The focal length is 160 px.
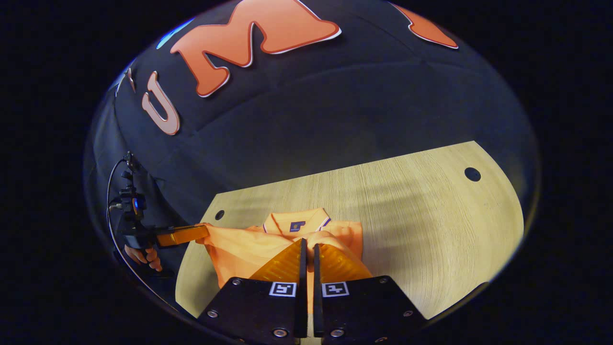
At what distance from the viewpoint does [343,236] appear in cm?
26.6

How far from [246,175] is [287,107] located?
0.31m

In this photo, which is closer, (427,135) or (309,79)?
(309,79)

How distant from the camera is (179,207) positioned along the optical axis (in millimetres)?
584

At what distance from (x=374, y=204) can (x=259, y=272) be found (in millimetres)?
282

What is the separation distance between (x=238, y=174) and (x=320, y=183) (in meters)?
0.30

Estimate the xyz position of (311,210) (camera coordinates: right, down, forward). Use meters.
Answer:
(0.009, 0.090, 0.356)

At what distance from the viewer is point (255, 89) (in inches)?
10.31

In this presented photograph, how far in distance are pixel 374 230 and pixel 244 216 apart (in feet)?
1.21

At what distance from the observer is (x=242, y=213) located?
1.472ft

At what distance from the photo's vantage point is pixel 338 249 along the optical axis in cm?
13.0

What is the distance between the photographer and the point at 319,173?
0.46 m

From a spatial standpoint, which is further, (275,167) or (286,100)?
(275,167)

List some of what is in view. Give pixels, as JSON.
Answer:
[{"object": "shirt", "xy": [249, 244]}]

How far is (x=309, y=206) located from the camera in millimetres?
374

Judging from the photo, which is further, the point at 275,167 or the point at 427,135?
the point at 275,167

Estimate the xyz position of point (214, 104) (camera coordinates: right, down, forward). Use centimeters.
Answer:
(-23.0, -20.3, 29.0)

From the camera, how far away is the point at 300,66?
216mm
